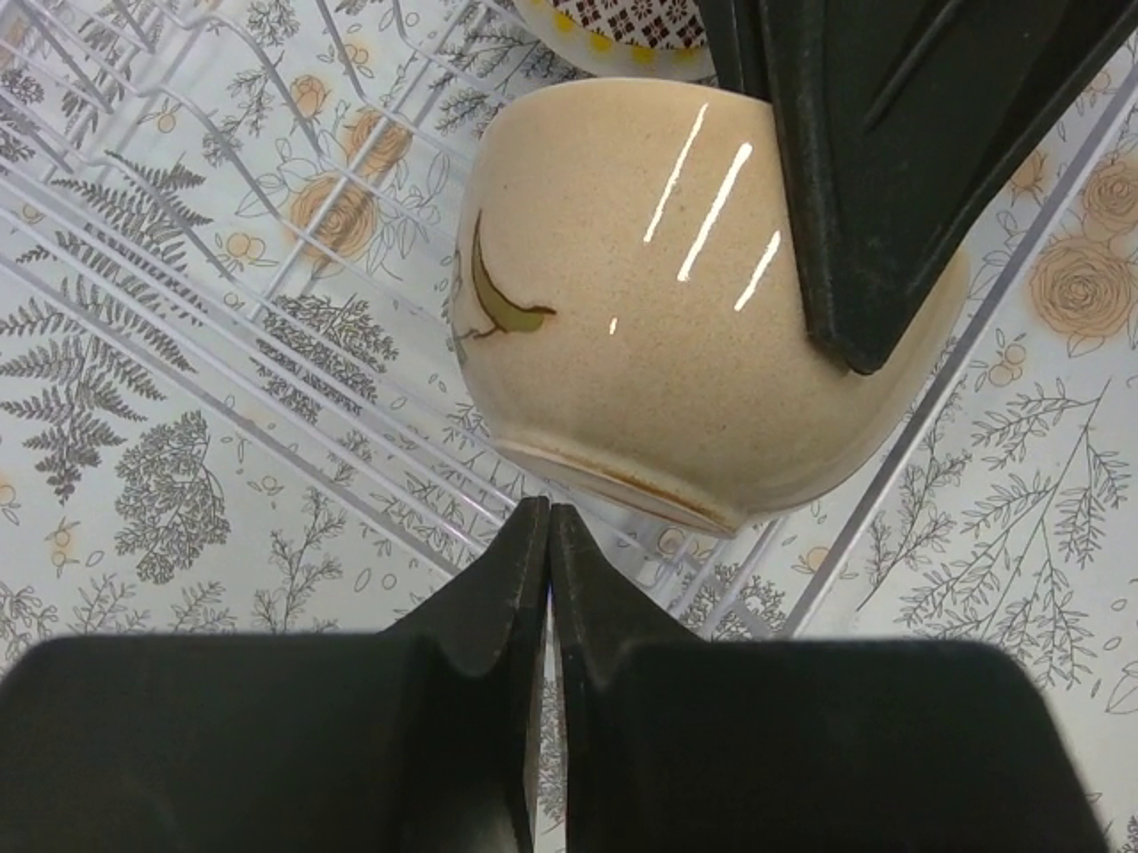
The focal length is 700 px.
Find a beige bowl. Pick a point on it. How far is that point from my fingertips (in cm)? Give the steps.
Where the fingertips would meet: pixel (548, 517), depth ≈ 14.9 cm
Beige bowl: pixel (642, 365), depth ≈ 11.9 cm
Forward = object depth - fingertip depth = 11.9 - 14.9 = -3.0 cm
Right of the fingertips ≈ 1.6 cm
Down from the fingertips ≈ -3.0 cm
Total distance = √(forward² + right² + down²) = √((-3.0)² + 1.6² + (-3.0)²) = 4.5 cm
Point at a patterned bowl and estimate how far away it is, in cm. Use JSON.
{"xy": [610, 36], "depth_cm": 25.4}
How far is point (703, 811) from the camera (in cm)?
2.9
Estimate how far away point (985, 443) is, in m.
0.28
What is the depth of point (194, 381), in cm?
30.3
